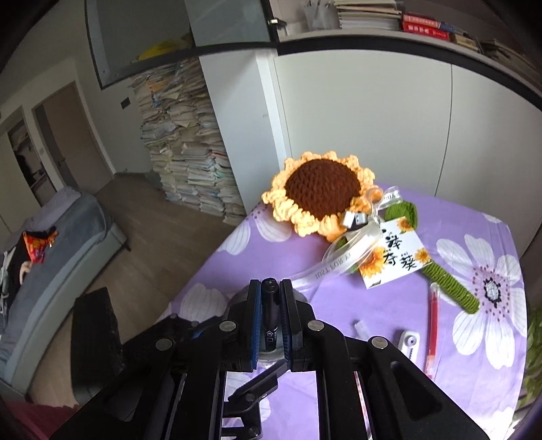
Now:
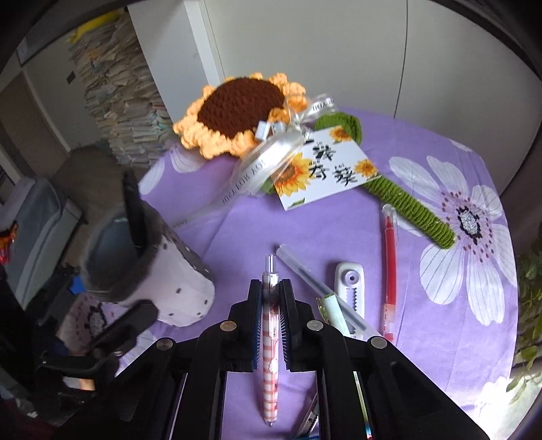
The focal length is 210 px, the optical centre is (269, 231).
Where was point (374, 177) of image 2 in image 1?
[427, 263]
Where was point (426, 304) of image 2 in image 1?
[455, 354]
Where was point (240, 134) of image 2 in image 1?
[327, 217]
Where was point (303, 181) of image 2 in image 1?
[379, 266]
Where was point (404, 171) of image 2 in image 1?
[447, 251]
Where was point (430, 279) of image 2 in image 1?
[459, 337]
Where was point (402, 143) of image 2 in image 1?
[447, 225]
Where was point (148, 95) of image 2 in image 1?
[209, 142]
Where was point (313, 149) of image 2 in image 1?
[386, 238]
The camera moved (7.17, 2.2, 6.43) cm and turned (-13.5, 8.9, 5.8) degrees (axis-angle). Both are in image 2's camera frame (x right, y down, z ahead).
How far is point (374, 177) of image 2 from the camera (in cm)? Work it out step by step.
In image 1: (427, 263)
Lens distortion: too large to triangulate
Depth ≈ 18.8 cm
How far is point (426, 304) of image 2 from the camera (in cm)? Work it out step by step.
In image 1: (455, 354)
Lens distortion: too large to triangulate
Depth ≈ 14.3 cm
